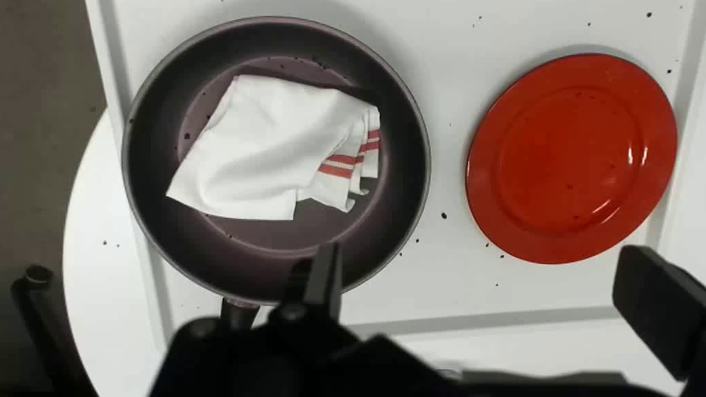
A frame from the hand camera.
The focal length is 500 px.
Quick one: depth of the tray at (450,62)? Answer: 0.550 meters
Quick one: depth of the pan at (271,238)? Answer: 0.601 meters
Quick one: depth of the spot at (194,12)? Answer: 0.521 meters
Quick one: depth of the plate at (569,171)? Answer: 0.598 meters
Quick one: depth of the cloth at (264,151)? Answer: 0.546 meters
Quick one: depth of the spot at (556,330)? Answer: 0.674 meters
